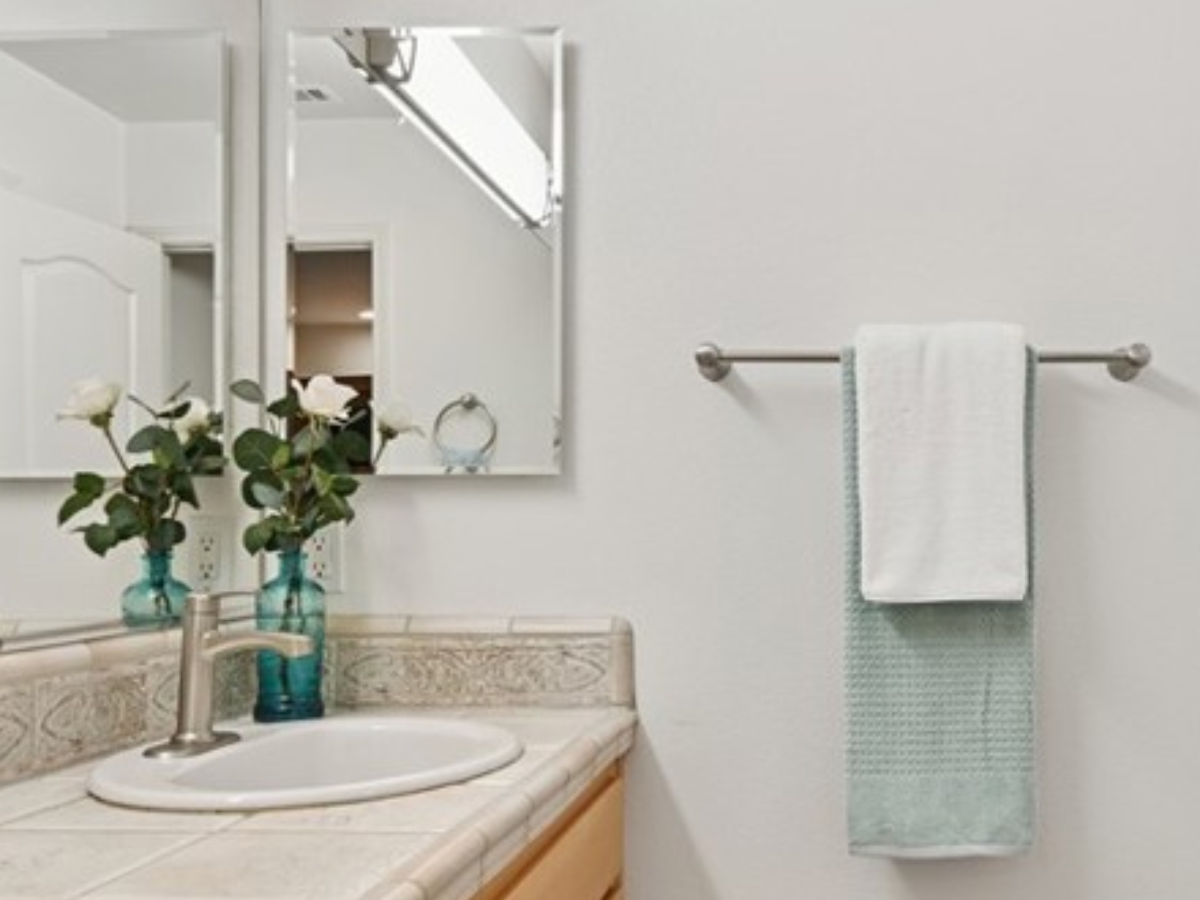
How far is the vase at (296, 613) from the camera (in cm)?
154.5
